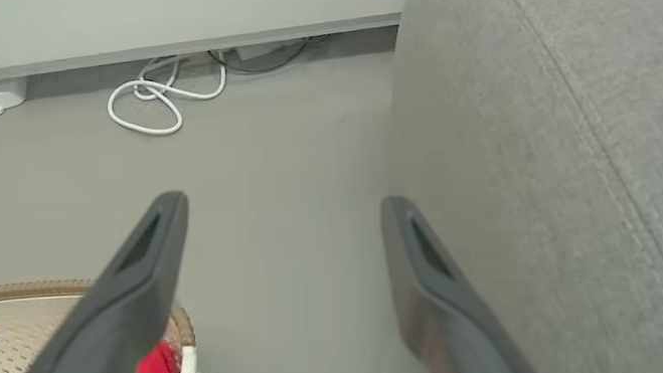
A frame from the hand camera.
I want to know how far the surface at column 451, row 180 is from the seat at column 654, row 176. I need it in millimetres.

They're about 120mm apart.

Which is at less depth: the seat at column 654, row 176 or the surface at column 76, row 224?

Should be the seat at column 654, row 176.

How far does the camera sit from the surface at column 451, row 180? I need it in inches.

Close to 11.3in.

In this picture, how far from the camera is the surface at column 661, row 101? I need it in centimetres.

Estimated at 18.9cm.

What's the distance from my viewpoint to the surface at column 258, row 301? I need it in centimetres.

Somewhere near 53.1cm.

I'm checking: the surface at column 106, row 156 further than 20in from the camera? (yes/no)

Yes

